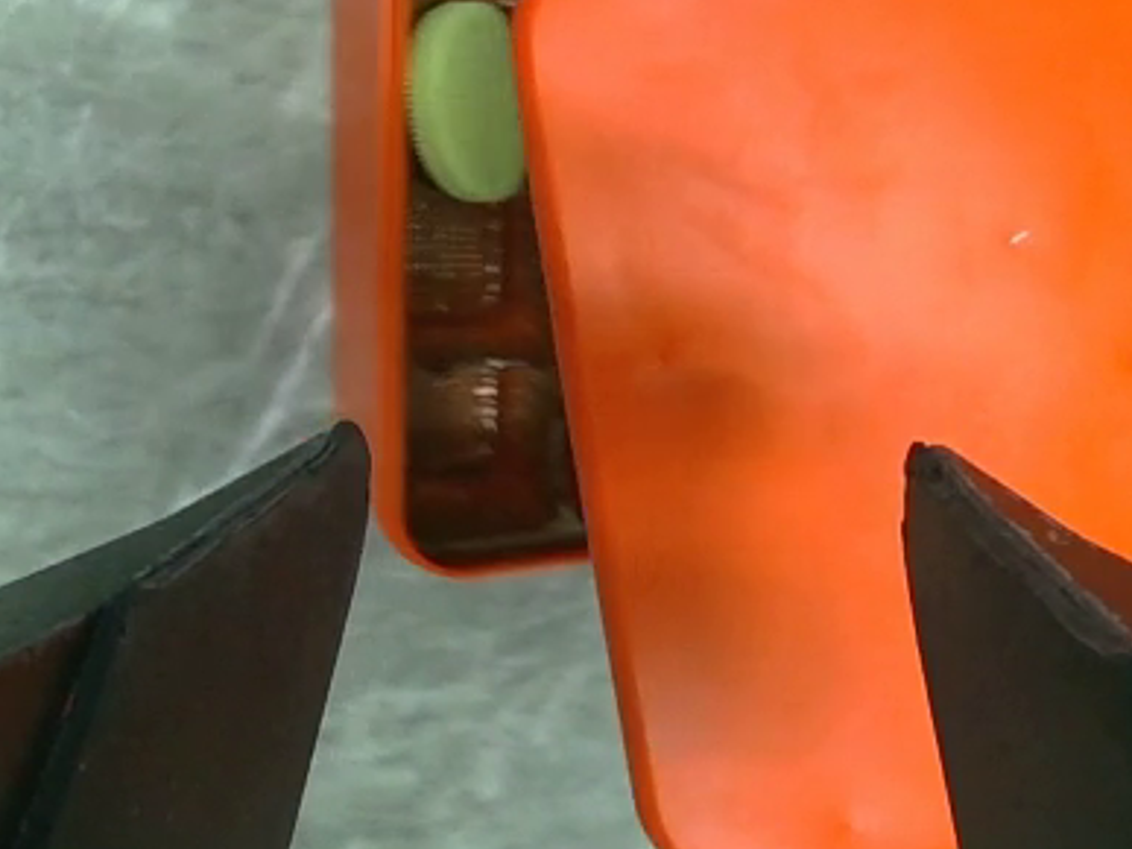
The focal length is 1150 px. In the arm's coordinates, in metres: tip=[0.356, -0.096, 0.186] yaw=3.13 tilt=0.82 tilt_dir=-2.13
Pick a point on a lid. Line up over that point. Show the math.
Lid: at (1004, 165)
Going straight down, the gripper lands at: (389, 307)
Gap right in the picture ≈ 0.082 m
Gap up in the picture ≈ 0.036 m
Picture right, in the arm's axes = (cos(yaw), sin(yaw)) = (cos(3.13), sin(3.13)) = (-1.000, 0.012)
Picture up, in the arm's axes = (-sin(yaw), cos(yaw)) = (-0.012, -1.000)
Move = gap right * picture right + gap up * picture up = 0.082 * (-1.000, 0.012) + 0.036 * (-0.012, -1.000) = (-0.082, -0.035) m
New position = tip + move = (0.356, -0.096) + (-0.082, -0.035) = (0.274, -0.131) m
Distance to move = sqrt((-0.082)^2 + (-0.035)^2) = 0.089 m
Already lined up (within 0.02 m)? 0.089 >= 0.02, so no
